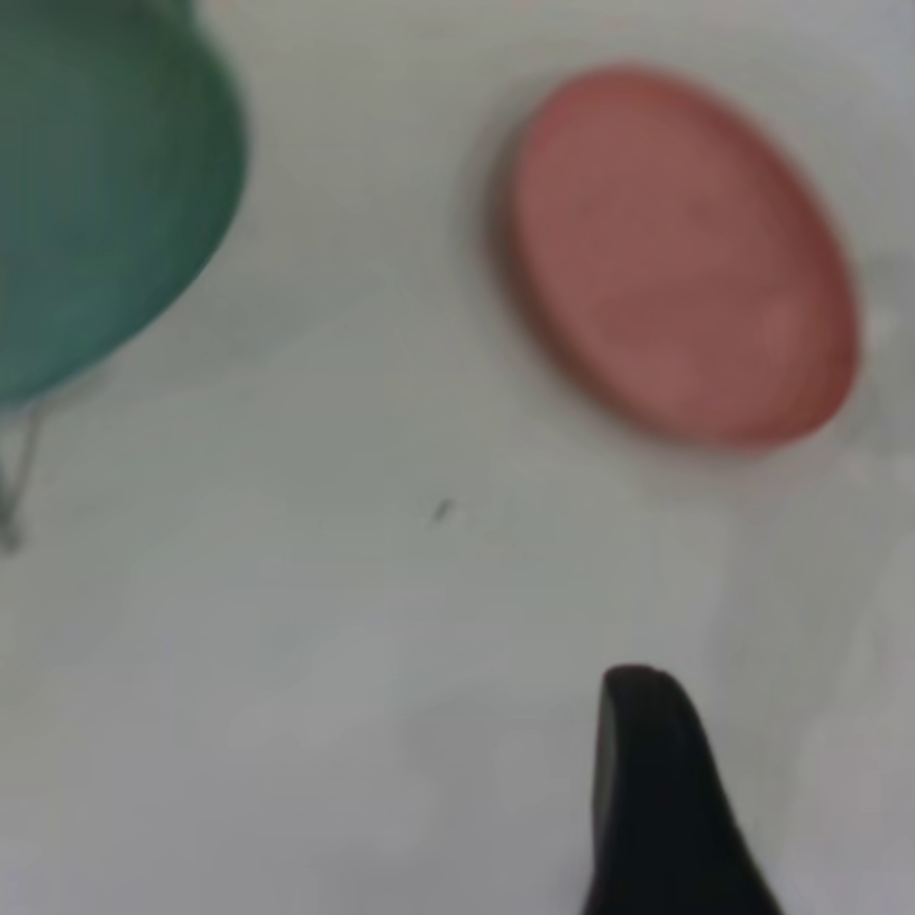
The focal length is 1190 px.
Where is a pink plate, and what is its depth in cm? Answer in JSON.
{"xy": [684, 267], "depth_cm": 50.2}
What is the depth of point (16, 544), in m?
0.35
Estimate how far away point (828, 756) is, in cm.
43.7
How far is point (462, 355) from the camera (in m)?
0.44
